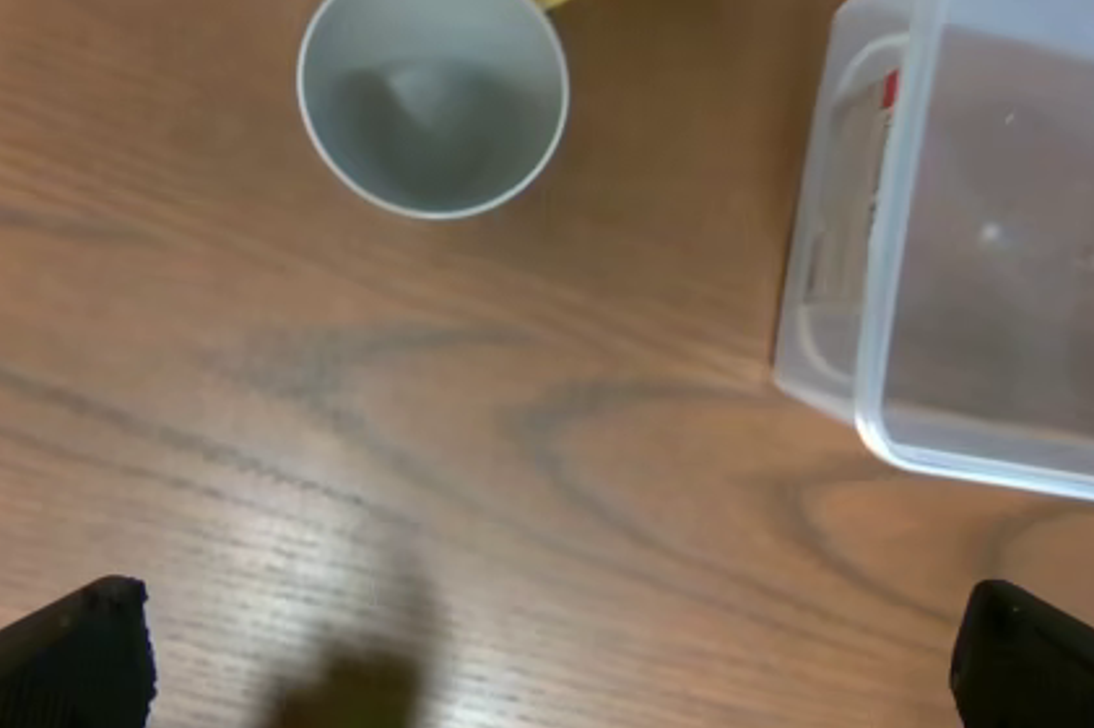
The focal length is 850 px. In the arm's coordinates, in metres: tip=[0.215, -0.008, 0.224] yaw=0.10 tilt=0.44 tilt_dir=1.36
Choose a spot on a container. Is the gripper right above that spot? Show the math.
Container: pixel (1074, 323)
Spot straight below the gripper: (450, 389)
Offset right in the picture ~ 0.268 m
Offset up in the picture ~ 0.027 m
Picture right, in the arm's axes = (cos(yaw), sin(yaw)) = (cos(0.10), sin(0.10)) = (0.995, 0.100)
Picture up, in the arm's axes = (-sin(yaw), cos(yaw)) = (-0.100, 0.995)
Move = offset right * picture right + offset up * picture up = 0.268 * (0.995, 0.100) + 0.027 * (-0.100, 0.995) = (0.264, 0.054) m
Goal = tip + move = (0.215, -0.008) + (0.264, 0.054) = (0.479, 0.046) m
Length of the move = sqrt(0.264**2 + 0.054**2) = 0.269 m
Lined up (within 0.02 m)? 0.269 >= 0.02, so no
